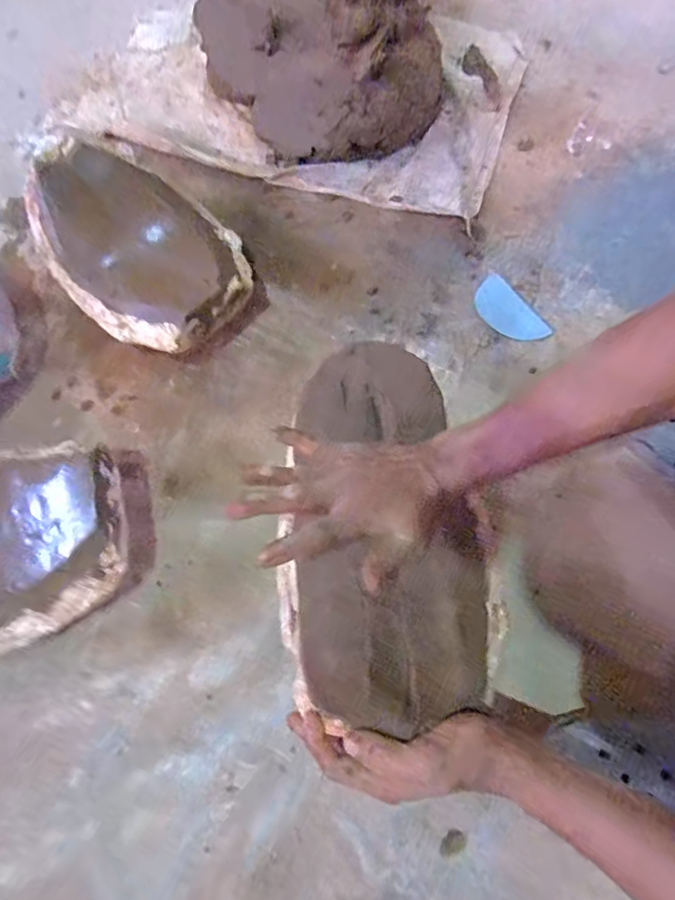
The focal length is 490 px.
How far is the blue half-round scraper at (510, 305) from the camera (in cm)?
63.5
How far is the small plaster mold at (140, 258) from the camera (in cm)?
62.8
